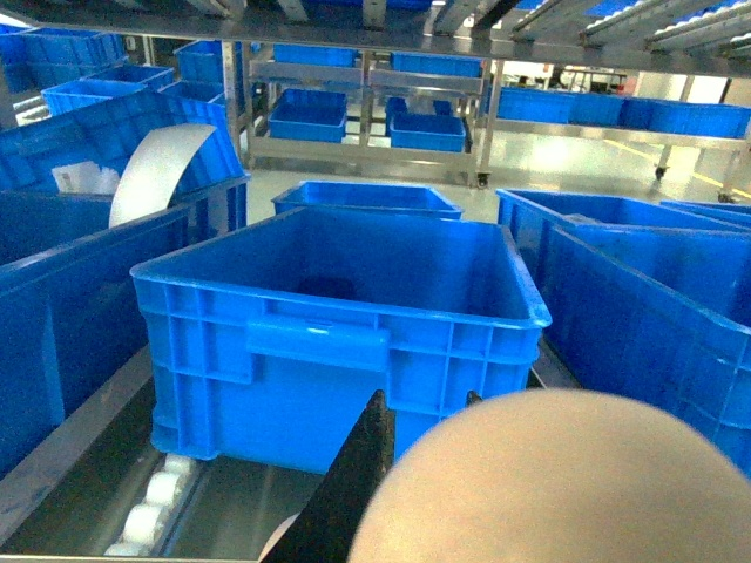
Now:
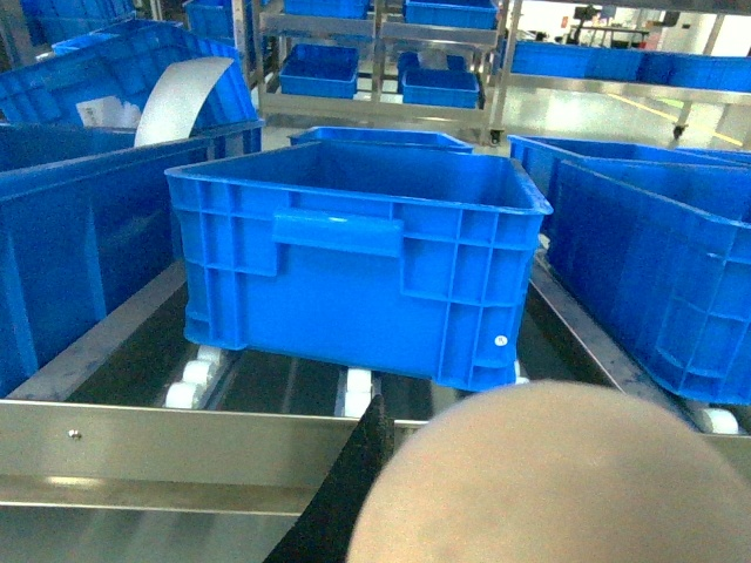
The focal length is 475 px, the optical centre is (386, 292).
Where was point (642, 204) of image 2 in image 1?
[641, 290]
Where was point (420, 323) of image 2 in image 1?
[409, 435]
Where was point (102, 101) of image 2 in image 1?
[79, 166]
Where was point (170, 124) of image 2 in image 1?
[148, 197]
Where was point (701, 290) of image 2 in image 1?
[710, 395]
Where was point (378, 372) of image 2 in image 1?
hidden
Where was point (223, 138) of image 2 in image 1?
[206, 201]
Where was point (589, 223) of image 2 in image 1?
[584, 297]
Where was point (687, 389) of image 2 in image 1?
hidden
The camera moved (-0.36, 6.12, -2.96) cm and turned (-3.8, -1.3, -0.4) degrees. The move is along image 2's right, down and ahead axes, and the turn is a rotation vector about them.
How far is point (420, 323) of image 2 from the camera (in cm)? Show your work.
Match in image 1: (409, 435)
Lens distortion: small
Corrected for the turn = (409, 435) rotated by (3.8, 1.3, 0.4) degrees = (418, 402)
Disparity in y = 402 - 323 = 79 px
Pixels from centre = 402 - 292 = 110 px
Depth = (focal length * move down - pixels from centre * move ahead) / disparity = (475 * 6.12 - 110 * (-2.96)) / 79 = (2907 - (-325.6)) / 79 = 3232.6 / 79 = 40.9 cm
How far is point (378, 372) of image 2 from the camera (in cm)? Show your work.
Match in image 1: hidden, so can't triangulate
Estimated depth ~ 44.0 cm
